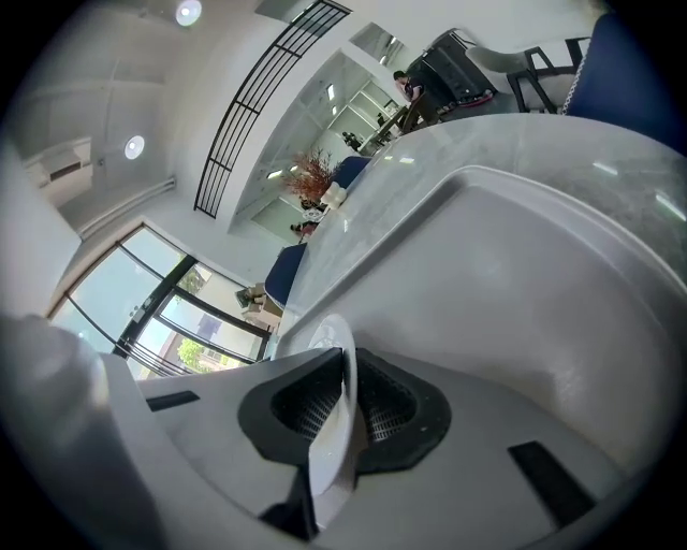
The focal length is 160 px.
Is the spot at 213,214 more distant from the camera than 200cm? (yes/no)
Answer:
Yes.
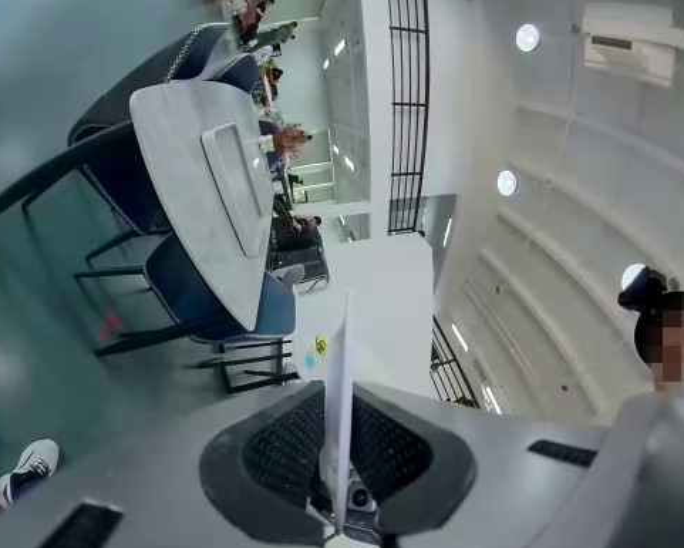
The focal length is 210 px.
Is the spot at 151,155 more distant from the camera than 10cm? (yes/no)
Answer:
Yes.
